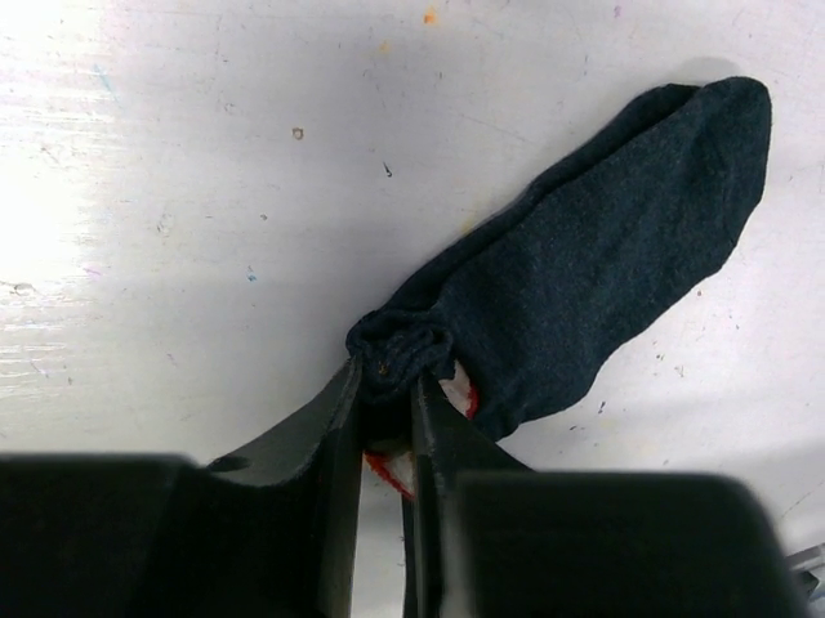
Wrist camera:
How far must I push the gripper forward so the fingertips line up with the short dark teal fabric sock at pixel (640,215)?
51 mm or so.

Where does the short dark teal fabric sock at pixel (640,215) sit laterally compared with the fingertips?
From here, 82 mm to the right.

